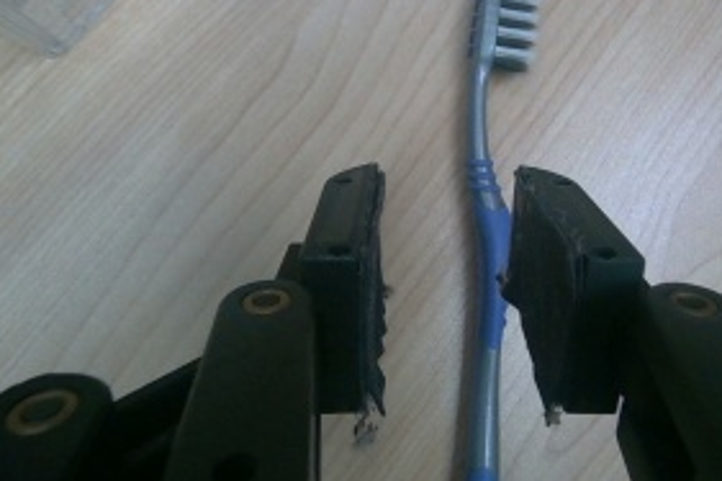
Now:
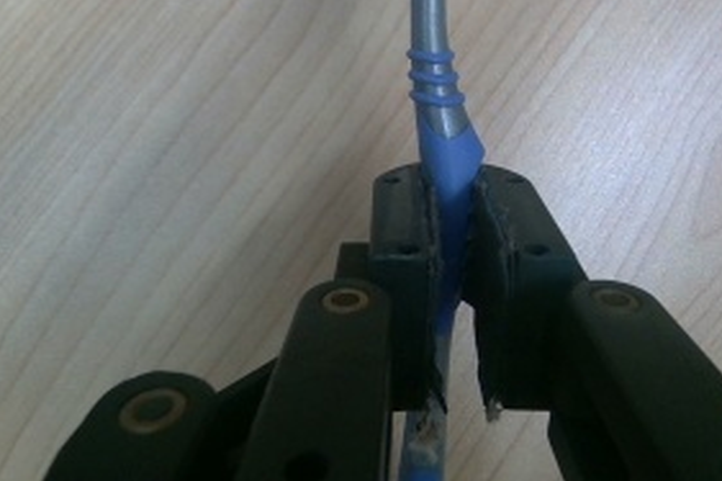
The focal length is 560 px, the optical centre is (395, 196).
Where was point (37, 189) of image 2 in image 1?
[96, 231]
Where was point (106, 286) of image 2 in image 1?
[151, 319]
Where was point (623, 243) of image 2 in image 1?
hidden
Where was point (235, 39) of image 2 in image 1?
[274, 108]
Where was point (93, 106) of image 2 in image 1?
[150, 161]
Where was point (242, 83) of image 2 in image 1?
[279, 145]
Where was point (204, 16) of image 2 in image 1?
[249, 89]
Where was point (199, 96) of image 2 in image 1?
[241, 155]
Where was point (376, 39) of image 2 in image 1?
[393, 111]
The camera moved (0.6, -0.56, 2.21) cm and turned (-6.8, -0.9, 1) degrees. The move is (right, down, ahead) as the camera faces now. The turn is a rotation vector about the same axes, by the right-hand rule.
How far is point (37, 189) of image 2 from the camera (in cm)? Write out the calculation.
Same point in image 1: (96, 231)
Lens distortion: small
With the camera's turn undone = (96, 231) rotated by (6.8, 0.9, -1) degrees = (108, 170)
Disparity in x = 108 - 37 = 71 px
Pixels from centre = 108 - 395 = -287 px
Depth = (focal length × move right - pixels from centre × move ahead) / disparity = (560 × 0.6 - (-287) × 2.21) / 71 = (336 - (-634.27)) / 71 = 970.27 / 71 = 13.7 cm
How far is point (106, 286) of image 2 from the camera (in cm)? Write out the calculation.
Same point in image 1: (151, 319)
Lens distortion: small
With the camera's turn undone = (151, 319) rotated by (6.8, 0.9, -1) degrees = (167, 254)
Disparity in x = 167 - 106 = 61 px
Pixels from centre = 167 - 395 = -228 px
Depth = (focal length × move right - pixels from centre × move ahead) / disparity = (560 × 0.6 - (-228) × 2.21) / 61 = (336 - (-503.88)) / 61 = 839.88 / 61 = 13.8 cm
